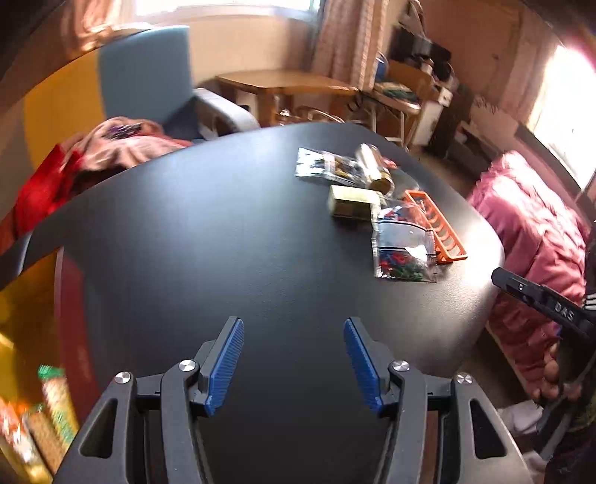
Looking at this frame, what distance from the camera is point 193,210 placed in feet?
0.931

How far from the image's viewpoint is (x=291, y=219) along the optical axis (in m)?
0.289

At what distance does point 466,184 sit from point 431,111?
723mm

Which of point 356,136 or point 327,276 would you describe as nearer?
point 327,276

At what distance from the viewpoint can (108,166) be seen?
0.379 m

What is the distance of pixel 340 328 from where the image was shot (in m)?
0.211

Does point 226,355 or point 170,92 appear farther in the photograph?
point 170,92

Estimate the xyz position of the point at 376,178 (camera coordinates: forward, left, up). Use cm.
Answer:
(31.3, -12.4, 12.3)

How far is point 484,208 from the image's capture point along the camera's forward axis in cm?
48.7

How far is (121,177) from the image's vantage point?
32.2 cm

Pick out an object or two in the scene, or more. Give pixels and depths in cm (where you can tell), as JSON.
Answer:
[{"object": "gold container", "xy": [11, 298]}, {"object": "black table", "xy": [223, 231], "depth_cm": 26.6}, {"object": "small gold box", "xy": [354, 203], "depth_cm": 28.1}, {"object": "wooden side table", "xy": [282, 80], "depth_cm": 76.2}]

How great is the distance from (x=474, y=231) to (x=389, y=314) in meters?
0.293

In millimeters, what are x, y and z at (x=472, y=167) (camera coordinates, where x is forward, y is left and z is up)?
(1609, -1774, 921)

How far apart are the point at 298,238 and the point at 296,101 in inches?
52.96

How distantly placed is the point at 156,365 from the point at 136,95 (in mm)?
914

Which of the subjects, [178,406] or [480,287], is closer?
[178,406]

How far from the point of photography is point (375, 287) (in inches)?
9.51

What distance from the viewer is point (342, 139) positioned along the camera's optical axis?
0.464 meters
